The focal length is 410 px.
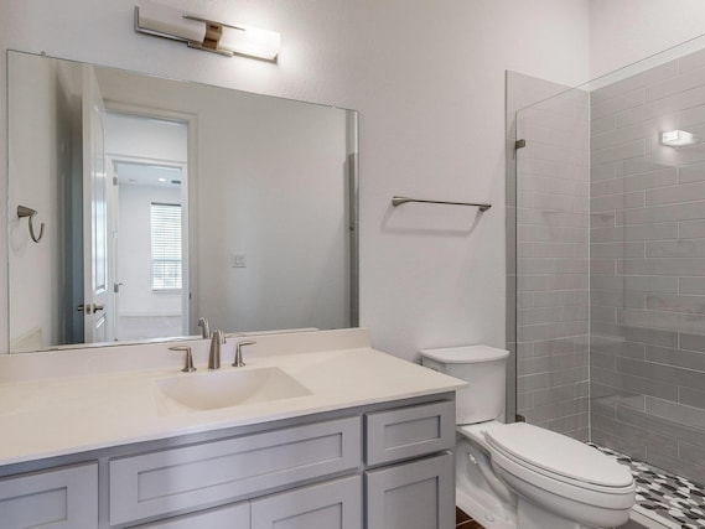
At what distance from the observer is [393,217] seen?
190cm

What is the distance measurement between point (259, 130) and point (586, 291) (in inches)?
80.5

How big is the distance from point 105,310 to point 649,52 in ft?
9.56

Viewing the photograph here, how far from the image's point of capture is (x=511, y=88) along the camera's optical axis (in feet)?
7.33

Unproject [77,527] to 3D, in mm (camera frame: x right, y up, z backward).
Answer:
(-566, -540, -830)

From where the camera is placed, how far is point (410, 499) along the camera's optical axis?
1240 millimetres

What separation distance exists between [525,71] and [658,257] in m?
1.19

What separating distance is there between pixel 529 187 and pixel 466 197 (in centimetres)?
45

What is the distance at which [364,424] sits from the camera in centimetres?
117

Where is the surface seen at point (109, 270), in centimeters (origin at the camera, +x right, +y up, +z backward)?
(-85, -2, -142)

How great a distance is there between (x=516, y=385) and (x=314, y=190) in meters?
1.54

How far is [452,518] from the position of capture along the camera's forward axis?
1.32 metres

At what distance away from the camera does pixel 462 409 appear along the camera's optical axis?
6.05 ft

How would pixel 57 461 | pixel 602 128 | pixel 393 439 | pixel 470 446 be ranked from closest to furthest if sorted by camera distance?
1. pixel 57 461
2. pixel 393 439
3. pixel 470 446
4. pixel 602 128

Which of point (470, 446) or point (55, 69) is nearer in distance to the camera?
point (55, 69)

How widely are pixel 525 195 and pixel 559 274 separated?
1.66ft

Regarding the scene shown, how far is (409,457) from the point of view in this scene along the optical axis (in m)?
1.24

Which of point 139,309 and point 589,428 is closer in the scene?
point 139,309

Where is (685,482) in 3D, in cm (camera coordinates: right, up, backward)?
(156, -102, -201)

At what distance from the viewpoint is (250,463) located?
3.29 ft

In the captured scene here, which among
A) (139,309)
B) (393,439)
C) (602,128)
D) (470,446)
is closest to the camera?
(393,439)

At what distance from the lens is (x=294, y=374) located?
1.38 metres

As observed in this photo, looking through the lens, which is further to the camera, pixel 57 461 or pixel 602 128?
pixel 602 128
